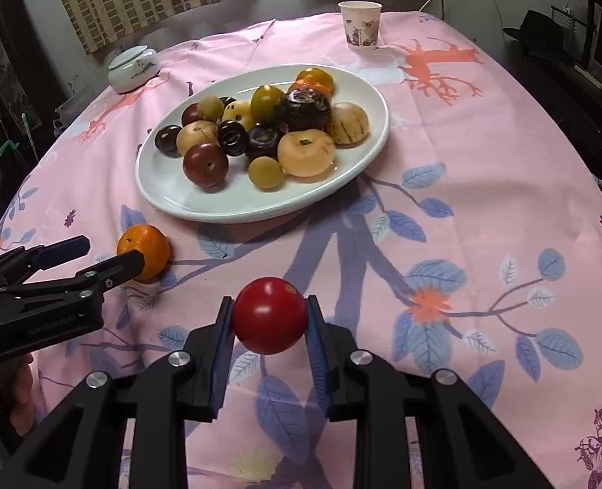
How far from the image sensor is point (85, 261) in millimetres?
229

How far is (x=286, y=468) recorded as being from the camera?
0.121m

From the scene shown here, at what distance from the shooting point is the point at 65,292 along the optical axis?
10.8 cm

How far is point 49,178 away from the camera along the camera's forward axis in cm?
34.8

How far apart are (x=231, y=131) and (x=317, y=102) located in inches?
2.95

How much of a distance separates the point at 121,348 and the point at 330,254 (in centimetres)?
17.1

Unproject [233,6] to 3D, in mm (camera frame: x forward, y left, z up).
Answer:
(840, 249, 979)

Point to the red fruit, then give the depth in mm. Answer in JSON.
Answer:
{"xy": [269, 316], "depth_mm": 103}

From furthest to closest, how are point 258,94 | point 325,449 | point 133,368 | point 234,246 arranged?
point 258,94 > point 234,246 > point 133,368 > point 325,449

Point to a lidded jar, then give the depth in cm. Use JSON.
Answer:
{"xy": [134, 68], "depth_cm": 46.6}

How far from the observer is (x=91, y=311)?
11.1 centimetres

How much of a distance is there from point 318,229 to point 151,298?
138 millimetres

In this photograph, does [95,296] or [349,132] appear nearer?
[95,296]

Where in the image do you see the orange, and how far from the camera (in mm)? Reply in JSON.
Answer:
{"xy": [143, 252], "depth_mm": 184}

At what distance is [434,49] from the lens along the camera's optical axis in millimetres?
344

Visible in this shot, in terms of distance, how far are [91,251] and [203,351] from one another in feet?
0.786

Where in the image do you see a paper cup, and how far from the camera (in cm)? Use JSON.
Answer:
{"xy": [361, 24], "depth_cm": 34.8}

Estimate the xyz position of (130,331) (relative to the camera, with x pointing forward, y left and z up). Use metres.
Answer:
(0.180, 0.126, -0.067)

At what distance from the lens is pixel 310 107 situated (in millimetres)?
209

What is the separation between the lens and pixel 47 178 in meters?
0.351

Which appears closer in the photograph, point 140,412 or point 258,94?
point 140,412

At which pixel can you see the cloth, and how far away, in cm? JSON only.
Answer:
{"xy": [484, 190], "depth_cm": 19.4}
